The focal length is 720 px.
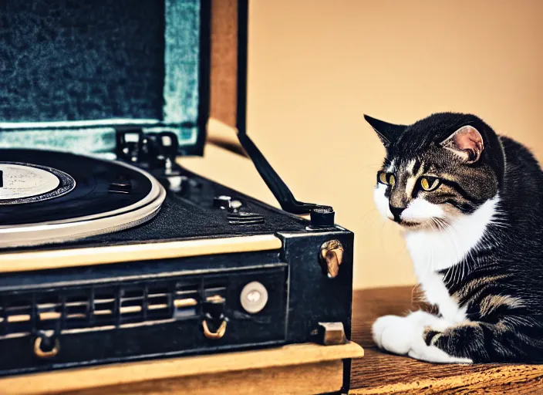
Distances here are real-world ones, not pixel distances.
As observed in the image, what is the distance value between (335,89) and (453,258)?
540 millimetres

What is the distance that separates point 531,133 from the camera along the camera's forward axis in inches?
65.2

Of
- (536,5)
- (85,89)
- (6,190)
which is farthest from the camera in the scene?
(536,5)

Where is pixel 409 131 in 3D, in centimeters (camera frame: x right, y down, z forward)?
(22, -10, 115)

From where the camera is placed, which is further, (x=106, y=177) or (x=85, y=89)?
(x=85, y=89)

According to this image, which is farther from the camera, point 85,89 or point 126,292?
point 85,89

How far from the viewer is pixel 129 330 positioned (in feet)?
2.58

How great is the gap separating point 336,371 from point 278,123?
0.68 metres

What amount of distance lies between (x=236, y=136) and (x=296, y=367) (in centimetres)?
53

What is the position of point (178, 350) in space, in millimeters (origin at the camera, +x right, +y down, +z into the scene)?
(-104, 171, 811)

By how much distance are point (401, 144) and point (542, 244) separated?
25cm

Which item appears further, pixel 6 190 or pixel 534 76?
pixel 534 76

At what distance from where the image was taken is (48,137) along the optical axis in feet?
4.28

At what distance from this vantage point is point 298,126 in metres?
1.47

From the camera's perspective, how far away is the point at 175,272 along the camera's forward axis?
0.79 m

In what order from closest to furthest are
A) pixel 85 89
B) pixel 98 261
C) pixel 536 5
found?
pixel 98 261
pixel 85 89
pixel 536 5

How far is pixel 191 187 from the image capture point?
118 cm

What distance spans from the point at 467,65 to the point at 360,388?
2.86 ft

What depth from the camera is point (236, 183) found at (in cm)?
147

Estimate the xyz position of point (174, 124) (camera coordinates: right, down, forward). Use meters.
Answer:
(-0.18, -0.14, 1.37)

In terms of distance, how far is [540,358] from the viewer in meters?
1.01

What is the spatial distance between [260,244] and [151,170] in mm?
486

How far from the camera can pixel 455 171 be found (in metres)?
1.05
